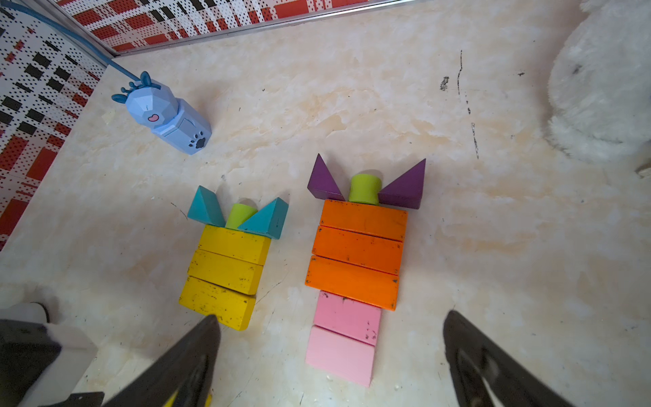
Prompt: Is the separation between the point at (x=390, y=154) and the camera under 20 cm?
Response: No.

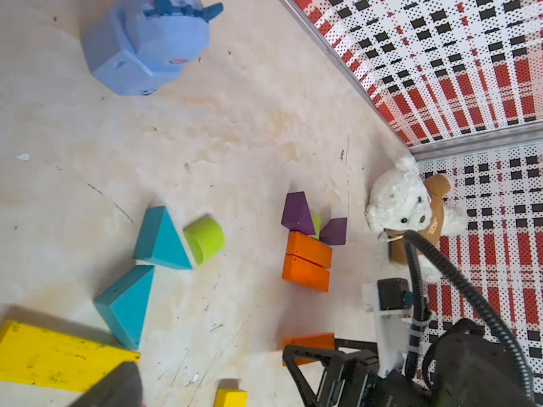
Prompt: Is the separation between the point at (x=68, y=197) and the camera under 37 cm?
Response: Yes.

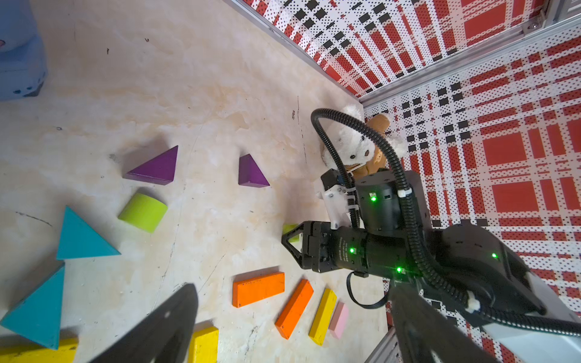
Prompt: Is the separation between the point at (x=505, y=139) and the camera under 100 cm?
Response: Yes.

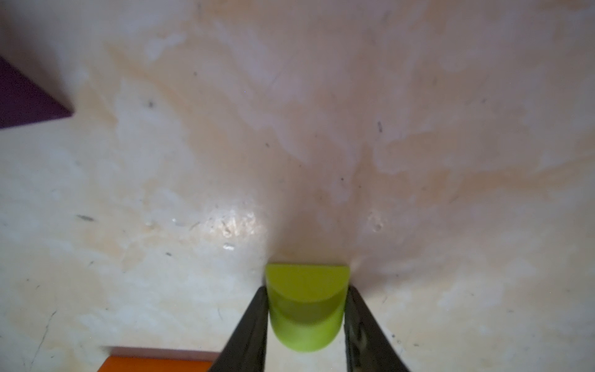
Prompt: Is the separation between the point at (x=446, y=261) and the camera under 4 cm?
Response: No.

